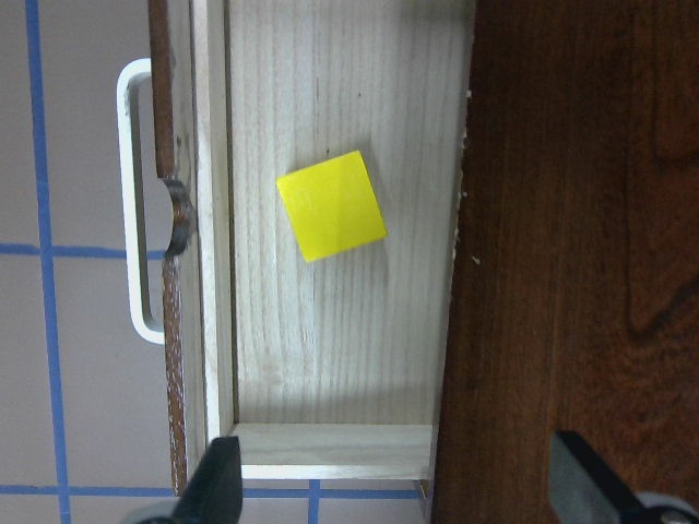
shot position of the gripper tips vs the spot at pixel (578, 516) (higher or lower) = higher
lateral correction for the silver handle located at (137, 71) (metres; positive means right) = -0.13
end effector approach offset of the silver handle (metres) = 0.13
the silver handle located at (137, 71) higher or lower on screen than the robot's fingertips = higher
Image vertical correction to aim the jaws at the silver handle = up
